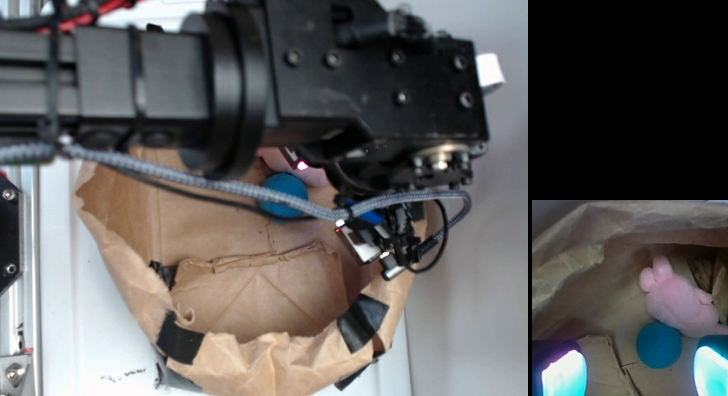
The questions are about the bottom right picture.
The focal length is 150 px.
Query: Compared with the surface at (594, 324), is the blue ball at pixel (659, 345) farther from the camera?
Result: No.
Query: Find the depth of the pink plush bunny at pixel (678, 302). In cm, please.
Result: Looks like 10.3cm.
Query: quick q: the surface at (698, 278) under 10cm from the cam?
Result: No.
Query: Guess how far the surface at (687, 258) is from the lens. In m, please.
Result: Roughly 0.134m from the viewpoint.
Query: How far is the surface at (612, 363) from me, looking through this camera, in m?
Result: It's 0.144m away.
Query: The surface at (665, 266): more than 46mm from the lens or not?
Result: Yes.
